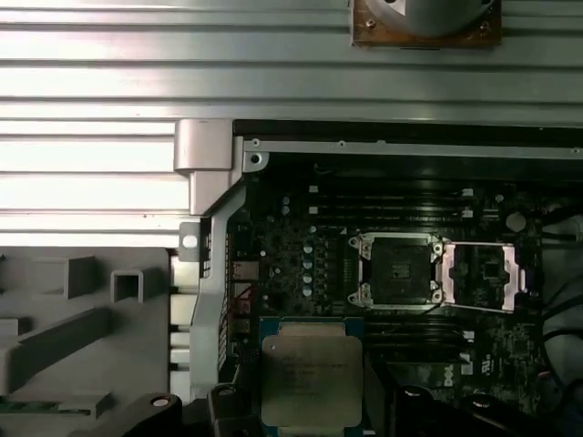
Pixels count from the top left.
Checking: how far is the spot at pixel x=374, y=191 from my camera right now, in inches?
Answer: Maybe 14.1 inches.
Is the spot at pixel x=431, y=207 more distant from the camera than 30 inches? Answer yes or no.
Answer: no
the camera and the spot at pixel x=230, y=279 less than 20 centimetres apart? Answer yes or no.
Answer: no
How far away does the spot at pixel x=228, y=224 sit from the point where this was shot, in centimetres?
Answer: Its depth is about 22.8 centimetres.
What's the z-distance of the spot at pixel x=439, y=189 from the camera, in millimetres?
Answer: I'd estimate 358 millimetres.
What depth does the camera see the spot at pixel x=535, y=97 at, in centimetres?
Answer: The camera is 38.2 centimetres from the spot at pixel x=535, y=97.
